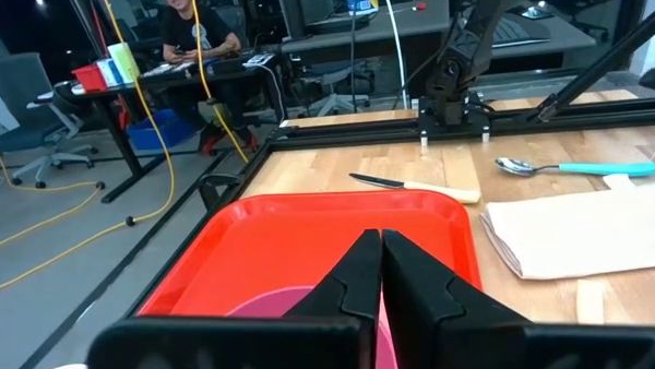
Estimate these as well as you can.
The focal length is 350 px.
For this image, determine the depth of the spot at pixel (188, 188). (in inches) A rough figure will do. 107
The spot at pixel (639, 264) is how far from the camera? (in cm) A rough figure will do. 35
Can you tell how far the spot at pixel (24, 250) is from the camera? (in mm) 2354
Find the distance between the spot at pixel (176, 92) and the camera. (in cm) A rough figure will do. 296
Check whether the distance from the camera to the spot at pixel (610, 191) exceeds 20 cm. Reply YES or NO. YES
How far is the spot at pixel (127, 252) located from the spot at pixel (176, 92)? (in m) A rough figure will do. 1.45
